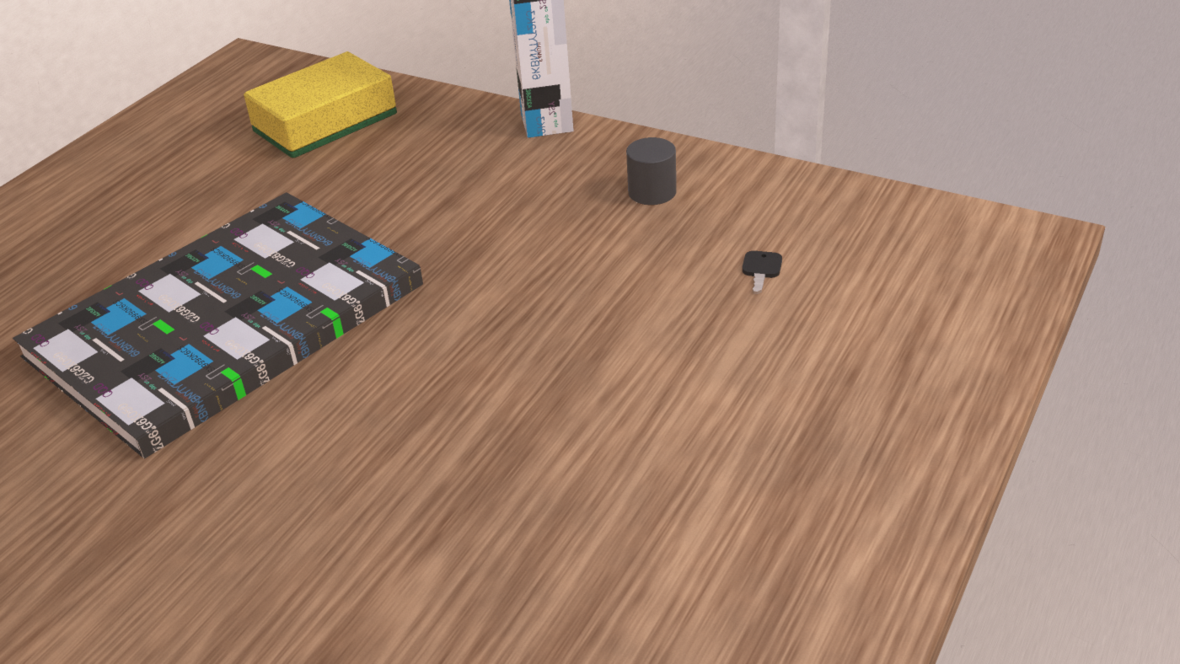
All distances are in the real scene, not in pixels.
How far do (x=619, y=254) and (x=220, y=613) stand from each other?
0.40m

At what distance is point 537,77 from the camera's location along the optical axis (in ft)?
3.51

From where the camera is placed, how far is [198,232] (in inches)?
40.08

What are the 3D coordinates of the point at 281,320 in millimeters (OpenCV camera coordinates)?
(-216, -8, 892)

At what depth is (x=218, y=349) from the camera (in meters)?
0.87

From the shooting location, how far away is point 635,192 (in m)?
1.01

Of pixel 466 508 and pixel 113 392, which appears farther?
pixel 113 392

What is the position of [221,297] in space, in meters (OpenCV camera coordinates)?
(-0.266, -0.025, 0.917)

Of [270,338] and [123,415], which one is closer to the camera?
[123,415]

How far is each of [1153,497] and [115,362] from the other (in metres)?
1.47

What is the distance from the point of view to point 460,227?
1002 millimetres

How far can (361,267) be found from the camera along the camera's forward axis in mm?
937

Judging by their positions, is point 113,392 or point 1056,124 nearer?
point 113,392

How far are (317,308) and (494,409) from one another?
0.531 ft

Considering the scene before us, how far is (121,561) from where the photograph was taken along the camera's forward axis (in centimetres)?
74.7

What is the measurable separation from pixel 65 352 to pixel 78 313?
44 mm

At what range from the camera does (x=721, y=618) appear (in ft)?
2.26
